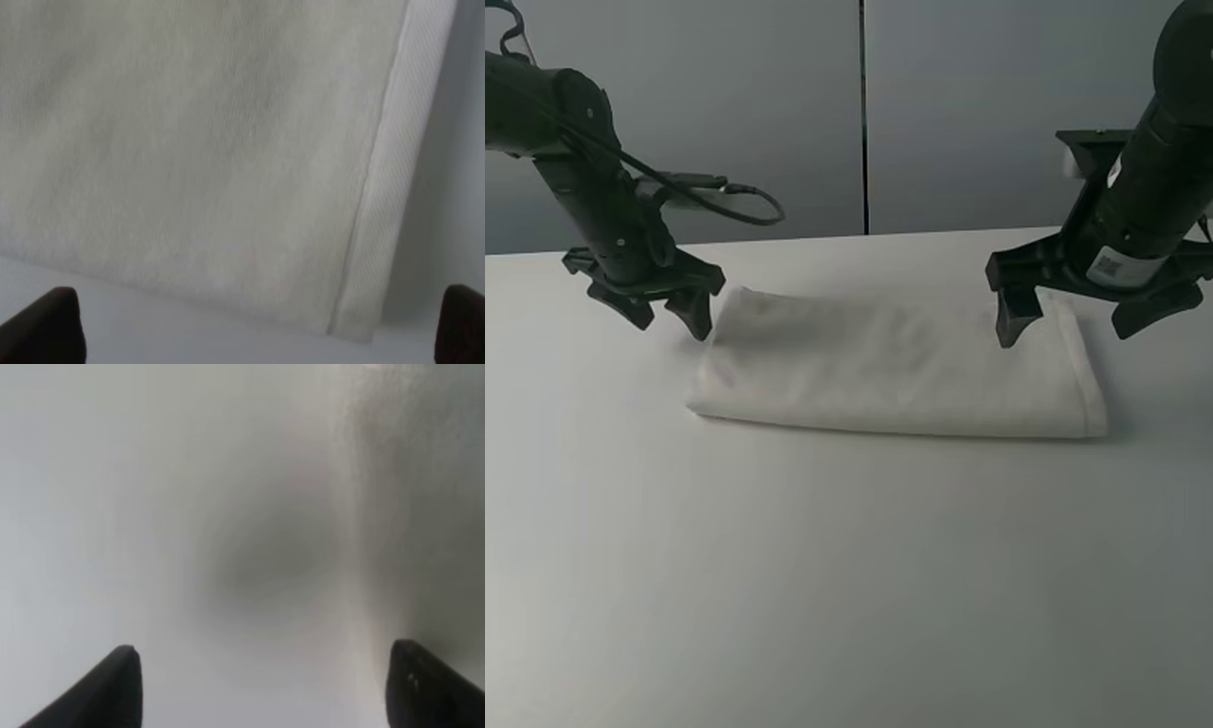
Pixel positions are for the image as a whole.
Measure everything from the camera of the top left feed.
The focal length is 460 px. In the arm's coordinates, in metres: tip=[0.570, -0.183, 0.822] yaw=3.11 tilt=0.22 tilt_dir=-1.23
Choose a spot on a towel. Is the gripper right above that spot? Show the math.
Towel: at (189, 151)
Going straight down, the gripper lands at: (267, 213)
Error right in the image ≈ -0.036 m
Error up in the image ≈ 0.028 m
Image right, in the arm's axes = (cos(yaw), sin(yaw)) = (cos(3.11), sin(3.11)) = (-1.000, 0.032)
Image up, in the arm's axes = (-sin(yaw), cos(yaw)) = (-0.032, -1.000)
Move = error right * image right + error up * image up = -0.036 * (-1.000, 0.032) + 0.028 * (-0.032, -1.000) = (0.035, -0.029) m
Goal = tip + move = (0.570, -0.183) + (0.035, -0.029) = (0.605, -0.212) m
Distance to move = sqrt(0.035^2 + (-0.029)^2) = 0.045 m
Lined up (within 0.02 m)? 0.045 >= 0.02, so no
